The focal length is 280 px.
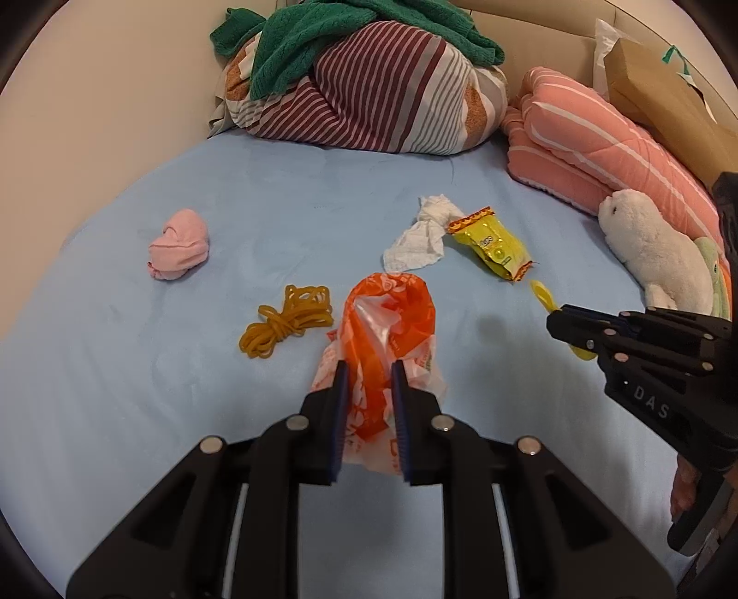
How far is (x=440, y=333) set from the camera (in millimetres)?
209

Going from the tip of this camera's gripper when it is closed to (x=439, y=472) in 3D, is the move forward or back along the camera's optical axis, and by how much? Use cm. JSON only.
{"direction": "back", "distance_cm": 6.7}

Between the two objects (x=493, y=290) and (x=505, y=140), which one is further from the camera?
(x=505, y=140)

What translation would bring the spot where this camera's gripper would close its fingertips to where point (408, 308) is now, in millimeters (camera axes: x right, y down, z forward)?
(19, -30, 9)

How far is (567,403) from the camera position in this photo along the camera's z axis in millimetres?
171

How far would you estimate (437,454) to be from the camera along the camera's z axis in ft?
0.224

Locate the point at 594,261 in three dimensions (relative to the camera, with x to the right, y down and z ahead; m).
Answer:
(0.294, -0.050, 0.286)

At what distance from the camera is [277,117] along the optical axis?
0.386 meters

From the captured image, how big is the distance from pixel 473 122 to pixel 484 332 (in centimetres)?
36.2

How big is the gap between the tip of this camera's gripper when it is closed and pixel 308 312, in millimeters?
85

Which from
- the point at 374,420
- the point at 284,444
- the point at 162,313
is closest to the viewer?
the point at 284,444

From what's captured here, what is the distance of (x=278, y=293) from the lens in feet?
0.729

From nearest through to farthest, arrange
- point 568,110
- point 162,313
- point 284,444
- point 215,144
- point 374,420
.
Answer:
1. point 284,444
2. point 374,420
3. point 162,313
4. point 568,110
5. point 215,144

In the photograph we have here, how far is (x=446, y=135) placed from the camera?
36.8cm

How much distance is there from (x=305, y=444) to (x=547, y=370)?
0.199 m

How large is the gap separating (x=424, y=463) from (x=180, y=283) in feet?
0.840

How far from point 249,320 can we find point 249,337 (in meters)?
0.024

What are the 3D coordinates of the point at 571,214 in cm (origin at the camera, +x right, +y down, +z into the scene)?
(32.0, -13.6, 35.6)

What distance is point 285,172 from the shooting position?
35.3cm

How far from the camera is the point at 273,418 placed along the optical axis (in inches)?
6.28

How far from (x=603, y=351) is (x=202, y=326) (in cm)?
26.8

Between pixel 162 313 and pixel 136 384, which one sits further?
pixel 162 313

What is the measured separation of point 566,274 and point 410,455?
0.966 ft

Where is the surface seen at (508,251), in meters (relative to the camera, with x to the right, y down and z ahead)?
(0.131, -0.045, 0.246)

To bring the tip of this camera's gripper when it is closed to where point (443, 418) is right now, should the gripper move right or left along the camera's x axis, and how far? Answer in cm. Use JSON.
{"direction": "right", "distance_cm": 2.2}

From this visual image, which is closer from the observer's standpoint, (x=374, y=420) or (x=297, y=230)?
(x=374, y=420)

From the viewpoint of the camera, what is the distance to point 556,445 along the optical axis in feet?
0.496
